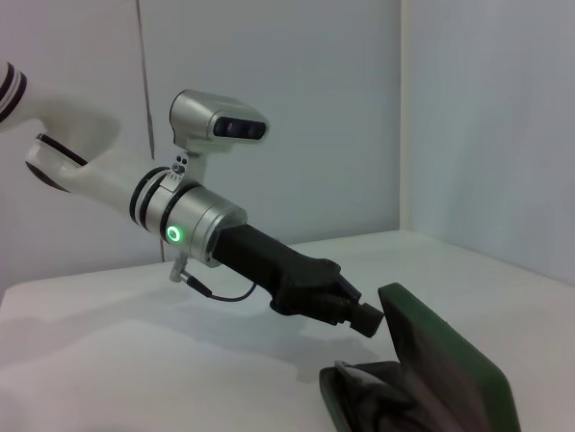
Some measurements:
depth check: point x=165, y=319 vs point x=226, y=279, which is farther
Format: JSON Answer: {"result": "point x=226, y=279"}
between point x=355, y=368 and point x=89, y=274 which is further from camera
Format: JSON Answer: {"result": "point x=89, y=274"}
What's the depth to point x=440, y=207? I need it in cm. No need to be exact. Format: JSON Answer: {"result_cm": 84}
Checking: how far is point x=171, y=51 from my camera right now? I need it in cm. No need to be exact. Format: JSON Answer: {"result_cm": 74}
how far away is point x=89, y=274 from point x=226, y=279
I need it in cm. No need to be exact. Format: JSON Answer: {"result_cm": 19}
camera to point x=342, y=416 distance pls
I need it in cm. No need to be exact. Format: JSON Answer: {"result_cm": 39}
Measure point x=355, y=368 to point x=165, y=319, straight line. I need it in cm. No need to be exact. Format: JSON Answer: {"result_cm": 24}
